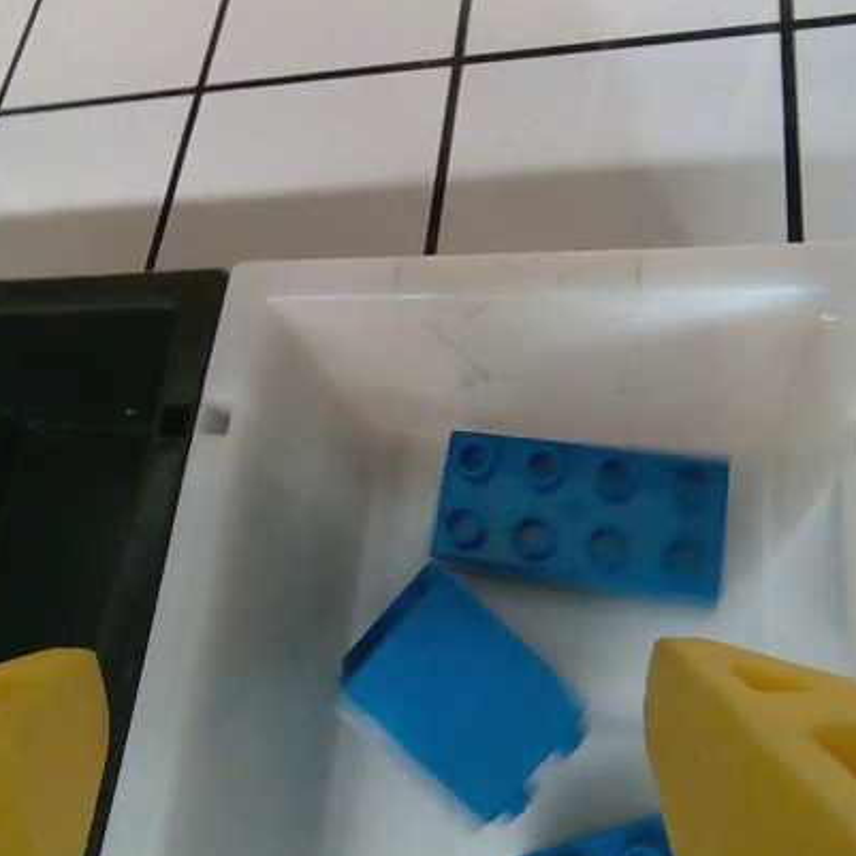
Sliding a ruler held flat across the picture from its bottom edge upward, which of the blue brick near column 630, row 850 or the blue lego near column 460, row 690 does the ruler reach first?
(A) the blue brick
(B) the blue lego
(A) the blue brick
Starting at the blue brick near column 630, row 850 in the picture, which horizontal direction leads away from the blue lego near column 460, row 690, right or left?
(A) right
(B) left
(A) right
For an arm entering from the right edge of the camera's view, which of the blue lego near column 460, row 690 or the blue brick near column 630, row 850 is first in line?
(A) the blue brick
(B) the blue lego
(A) the blue brick
